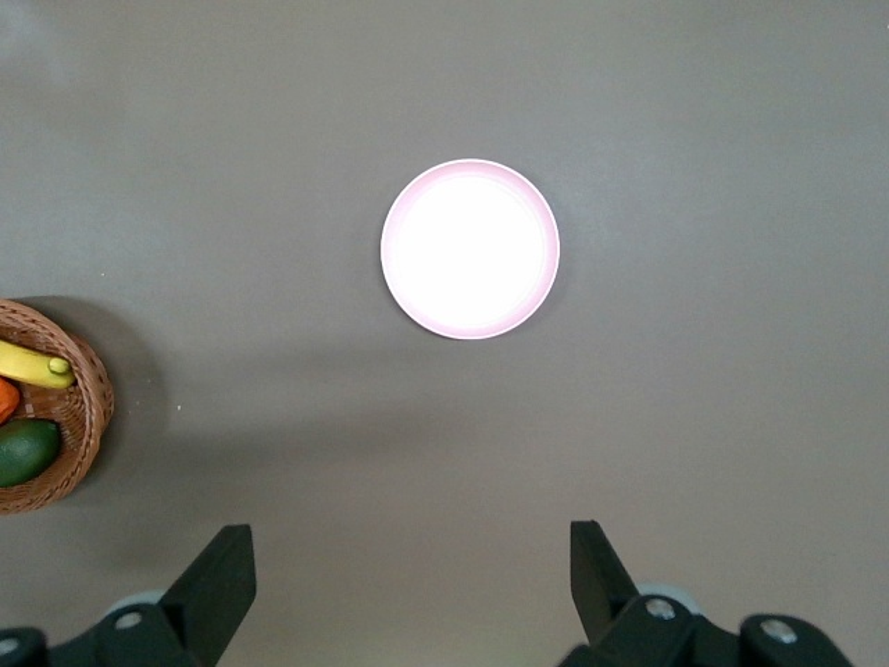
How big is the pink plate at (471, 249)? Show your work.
True span ≈ 19.6 cm
Edge pixels: (470, 159), (470, 339)
Span in the image = 339 − 159 = 180 px
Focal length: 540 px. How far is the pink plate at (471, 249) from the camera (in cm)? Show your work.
Depth = focal length × true span / span in the image = 540 × 19.6 / 180 = 58.8 cm
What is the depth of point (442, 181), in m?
0.59
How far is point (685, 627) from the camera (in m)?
0.10
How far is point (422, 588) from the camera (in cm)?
66.0
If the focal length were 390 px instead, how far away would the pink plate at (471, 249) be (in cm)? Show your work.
Depth = focal length × true span / span in the image = 390 × 19.6 / 180 = 42.5 cm
